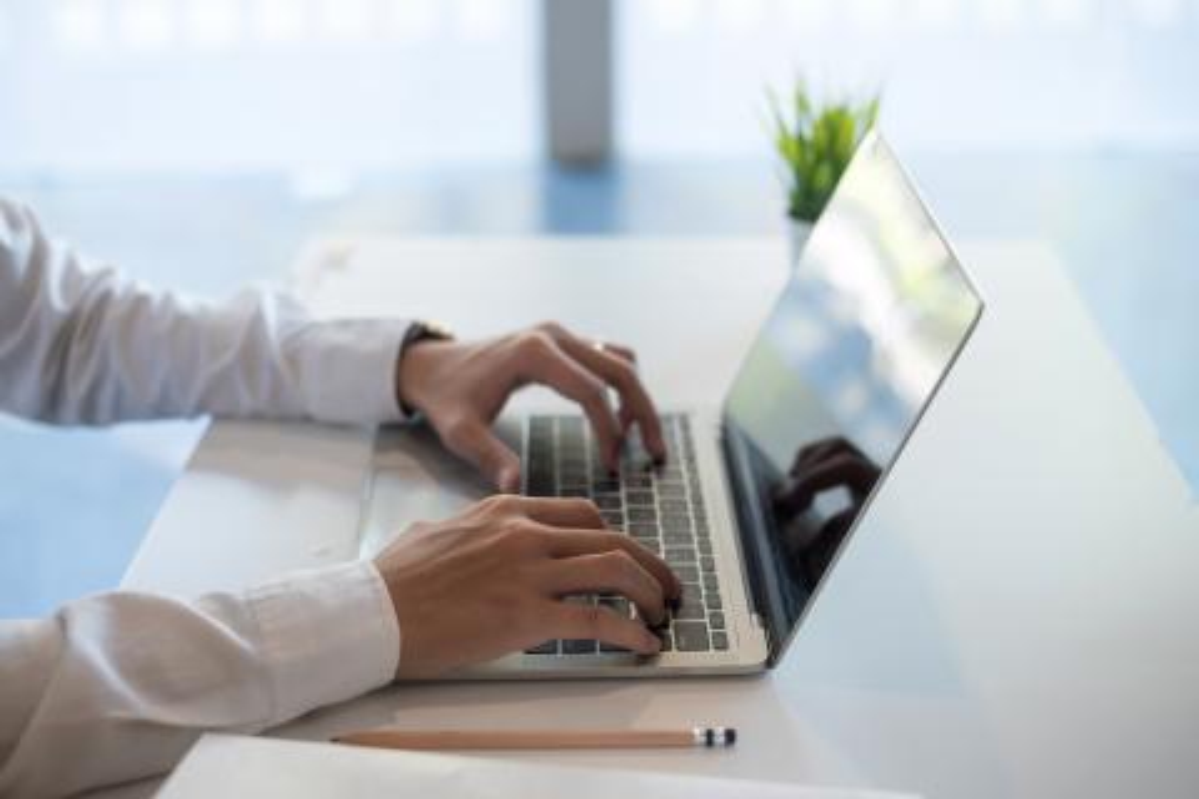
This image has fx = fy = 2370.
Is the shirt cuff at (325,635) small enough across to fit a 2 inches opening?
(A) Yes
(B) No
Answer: B
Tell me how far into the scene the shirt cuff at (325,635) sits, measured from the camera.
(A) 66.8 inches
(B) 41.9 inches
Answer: B
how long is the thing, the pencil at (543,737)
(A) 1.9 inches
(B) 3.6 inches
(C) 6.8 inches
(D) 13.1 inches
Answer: C
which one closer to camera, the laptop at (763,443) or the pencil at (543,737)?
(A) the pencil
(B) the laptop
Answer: A
